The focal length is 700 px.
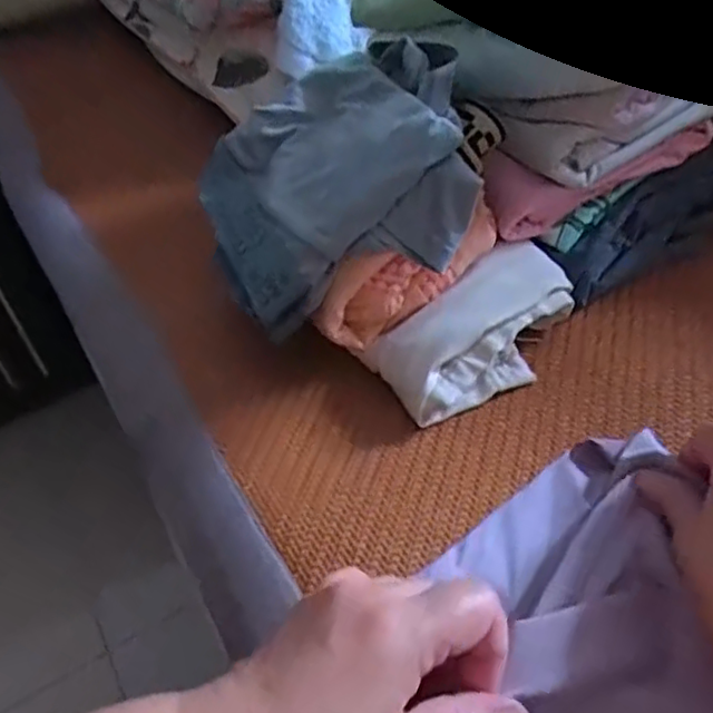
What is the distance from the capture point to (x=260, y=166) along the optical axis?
1.492ft

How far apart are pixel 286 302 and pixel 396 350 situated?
0.068m

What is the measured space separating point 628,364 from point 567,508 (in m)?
0.111

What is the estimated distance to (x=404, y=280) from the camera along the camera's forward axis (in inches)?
15.81

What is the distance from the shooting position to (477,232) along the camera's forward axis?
1.370ft

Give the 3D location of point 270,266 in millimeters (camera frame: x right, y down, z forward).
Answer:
(-49, -51, 399)

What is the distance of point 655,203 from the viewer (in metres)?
0.455

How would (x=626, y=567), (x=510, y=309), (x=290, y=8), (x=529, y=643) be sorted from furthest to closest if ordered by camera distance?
(x=290, y=8), (x=510, y=309), (x=626, y=567), (x=529, y=643)

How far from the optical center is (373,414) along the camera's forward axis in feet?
1.329

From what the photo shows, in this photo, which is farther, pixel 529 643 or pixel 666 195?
pixel 666 195

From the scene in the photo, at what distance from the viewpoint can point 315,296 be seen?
1.302 ft

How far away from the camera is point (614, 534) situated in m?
0.317

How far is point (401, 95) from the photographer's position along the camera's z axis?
398mm

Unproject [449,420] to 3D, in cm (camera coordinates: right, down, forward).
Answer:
(5.3, 3.6, 39.9)

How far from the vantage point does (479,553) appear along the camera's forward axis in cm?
33.0

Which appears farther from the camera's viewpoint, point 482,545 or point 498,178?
point 498,178

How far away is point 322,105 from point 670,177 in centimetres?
23.7

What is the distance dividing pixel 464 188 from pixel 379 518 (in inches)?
6.86

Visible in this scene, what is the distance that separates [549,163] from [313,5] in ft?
0.890

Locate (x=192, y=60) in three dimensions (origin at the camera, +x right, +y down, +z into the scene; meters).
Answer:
(-0.154, -0.278, 0.659)

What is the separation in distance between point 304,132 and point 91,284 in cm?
21.5

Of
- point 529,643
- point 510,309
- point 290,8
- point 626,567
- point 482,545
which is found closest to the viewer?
point 529,643

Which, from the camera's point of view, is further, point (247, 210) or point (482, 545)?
point (247, 210)
